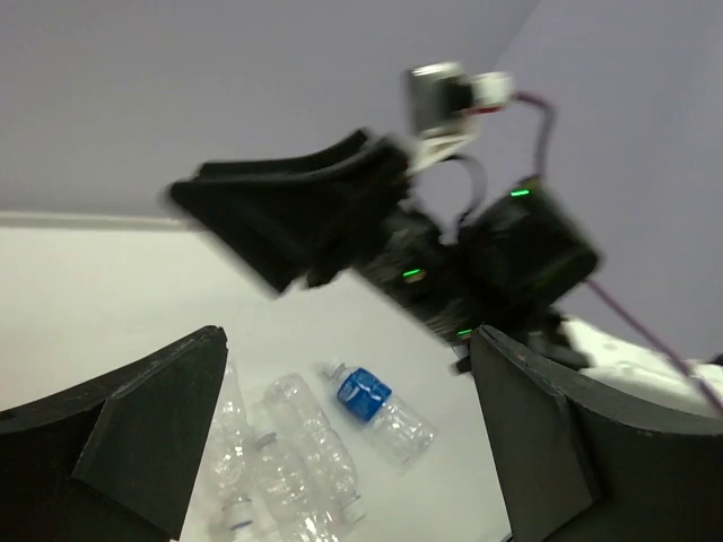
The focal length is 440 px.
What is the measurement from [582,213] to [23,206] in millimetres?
921

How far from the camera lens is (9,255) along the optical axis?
0.577 m

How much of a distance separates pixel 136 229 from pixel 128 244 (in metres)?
0.040

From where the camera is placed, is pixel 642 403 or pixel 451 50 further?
pixel 451 50

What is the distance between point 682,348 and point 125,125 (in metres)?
0.931

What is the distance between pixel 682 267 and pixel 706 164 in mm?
161

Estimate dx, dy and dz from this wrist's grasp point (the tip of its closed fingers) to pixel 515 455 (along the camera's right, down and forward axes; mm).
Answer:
(41, 26, -46)

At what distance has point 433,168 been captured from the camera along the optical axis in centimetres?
104.3

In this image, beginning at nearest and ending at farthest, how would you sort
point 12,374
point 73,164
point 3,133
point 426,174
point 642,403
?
point 642,403, point 12,374, point 3,133, point 73,164, point 426,174

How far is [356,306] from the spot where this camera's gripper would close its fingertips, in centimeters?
73.0

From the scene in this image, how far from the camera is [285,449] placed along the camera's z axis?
566 millimetres

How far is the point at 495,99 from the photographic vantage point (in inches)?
9.69

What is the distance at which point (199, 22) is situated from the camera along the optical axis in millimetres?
573

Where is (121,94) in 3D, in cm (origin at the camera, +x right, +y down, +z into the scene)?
(-33.1, -24.9, 59.6)

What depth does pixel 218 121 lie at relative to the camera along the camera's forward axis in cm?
70.0

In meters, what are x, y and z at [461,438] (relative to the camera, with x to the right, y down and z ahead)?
(0.172, 0.287, 0.784)

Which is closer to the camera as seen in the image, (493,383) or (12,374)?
(493,383)

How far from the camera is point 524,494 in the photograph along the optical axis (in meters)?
0.098

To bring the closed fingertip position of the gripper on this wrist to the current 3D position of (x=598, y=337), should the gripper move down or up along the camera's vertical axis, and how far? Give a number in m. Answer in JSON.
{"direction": "down", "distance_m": 0.031}

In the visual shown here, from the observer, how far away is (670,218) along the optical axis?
71.0 cm

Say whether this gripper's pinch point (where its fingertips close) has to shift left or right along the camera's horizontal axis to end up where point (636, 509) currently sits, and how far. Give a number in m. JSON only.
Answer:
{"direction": "right", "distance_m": 0.044}

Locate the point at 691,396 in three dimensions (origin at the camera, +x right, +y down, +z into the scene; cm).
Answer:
(25.5, 9.3, 34.0)

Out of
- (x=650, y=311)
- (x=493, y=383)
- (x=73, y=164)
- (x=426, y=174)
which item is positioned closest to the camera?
(x=493, y=383)

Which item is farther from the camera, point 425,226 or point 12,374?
point 12,374

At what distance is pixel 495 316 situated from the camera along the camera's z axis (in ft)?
0.915

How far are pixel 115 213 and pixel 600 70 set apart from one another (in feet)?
2.852

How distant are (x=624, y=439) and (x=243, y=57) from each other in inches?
27.83
